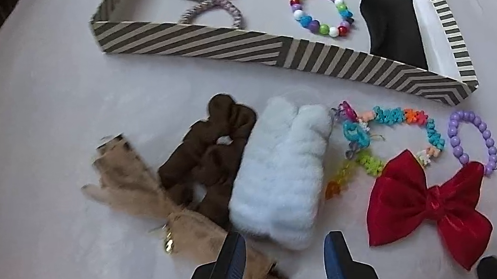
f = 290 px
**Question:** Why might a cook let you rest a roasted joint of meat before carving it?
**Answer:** Resting lets the juices settle back through the meat, so less runs out when it is cut.

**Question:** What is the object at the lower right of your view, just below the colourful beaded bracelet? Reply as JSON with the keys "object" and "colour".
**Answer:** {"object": "bow", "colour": "red"}

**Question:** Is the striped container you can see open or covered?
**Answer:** It is open at the top, with its contents showing.

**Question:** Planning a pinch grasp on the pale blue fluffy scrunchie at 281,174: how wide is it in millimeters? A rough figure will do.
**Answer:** 46

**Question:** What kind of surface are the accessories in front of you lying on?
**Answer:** They are lying on a plain, pale, whitish surface.

